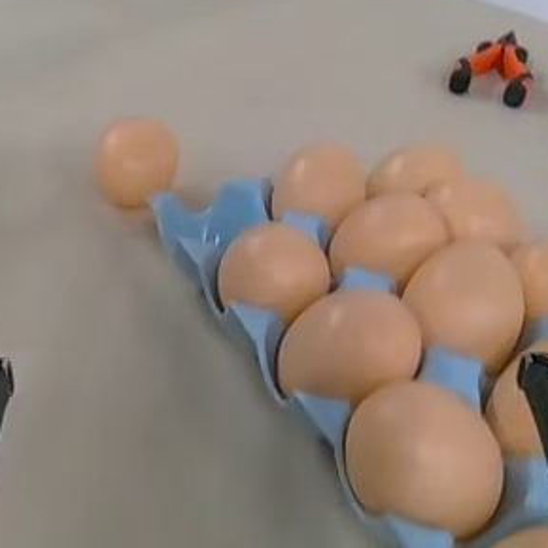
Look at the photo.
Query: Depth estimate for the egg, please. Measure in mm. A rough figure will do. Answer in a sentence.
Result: Looking through the camera, the egg is about 341 mm away.
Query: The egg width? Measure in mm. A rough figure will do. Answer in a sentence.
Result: From the image, the width of the egg is estimated at 41 mm.
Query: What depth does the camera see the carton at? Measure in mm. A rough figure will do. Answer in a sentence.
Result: The carton has a depth from the camera of 318 mm.
